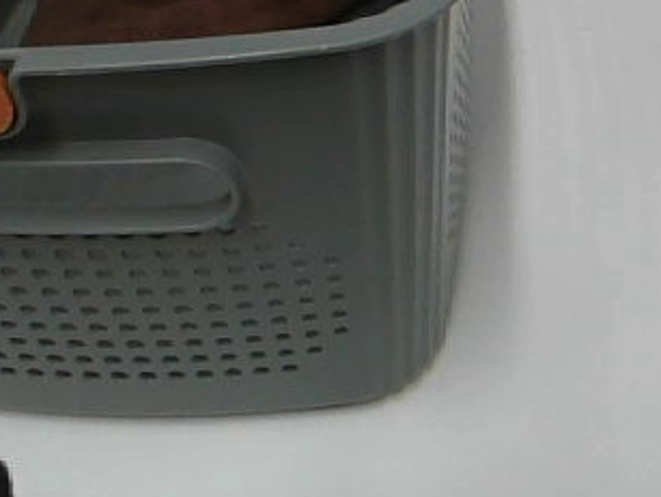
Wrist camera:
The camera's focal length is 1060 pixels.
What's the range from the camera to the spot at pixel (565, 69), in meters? about 0.523 meters
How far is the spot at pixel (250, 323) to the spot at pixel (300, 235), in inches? about 2.0 inches
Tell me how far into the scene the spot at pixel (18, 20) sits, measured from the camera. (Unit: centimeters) about 56.5 centimeters
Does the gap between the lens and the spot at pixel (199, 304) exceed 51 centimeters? nope
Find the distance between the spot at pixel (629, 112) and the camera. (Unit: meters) about 0.498 meters
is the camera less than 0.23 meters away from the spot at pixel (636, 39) nope
